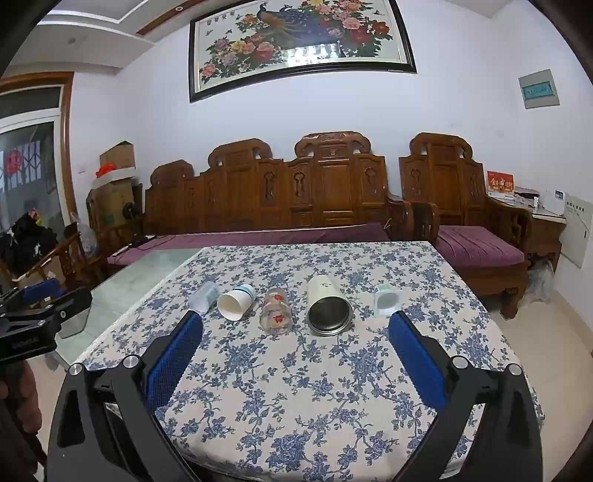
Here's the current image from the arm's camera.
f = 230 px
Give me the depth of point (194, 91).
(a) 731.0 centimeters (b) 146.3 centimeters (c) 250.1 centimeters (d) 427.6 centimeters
b
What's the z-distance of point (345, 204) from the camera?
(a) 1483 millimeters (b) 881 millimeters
a
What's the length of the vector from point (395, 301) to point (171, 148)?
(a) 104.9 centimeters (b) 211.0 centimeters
b
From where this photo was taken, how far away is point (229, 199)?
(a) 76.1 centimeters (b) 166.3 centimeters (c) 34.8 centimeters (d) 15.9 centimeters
b
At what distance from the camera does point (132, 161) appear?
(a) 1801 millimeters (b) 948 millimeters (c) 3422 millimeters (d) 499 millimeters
a
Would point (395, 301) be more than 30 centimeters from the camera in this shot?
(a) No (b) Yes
b
